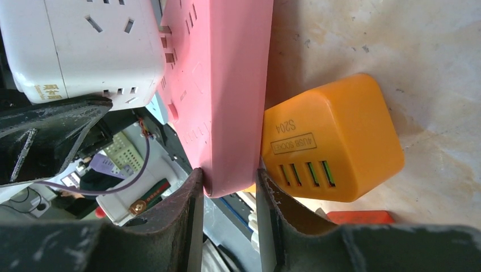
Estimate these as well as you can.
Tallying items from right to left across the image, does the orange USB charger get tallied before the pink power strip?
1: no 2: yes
2

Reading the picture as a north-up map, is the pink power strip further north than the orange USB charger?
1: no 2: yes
2

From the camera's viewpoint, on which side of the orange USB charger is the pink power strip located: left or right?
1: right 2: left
2

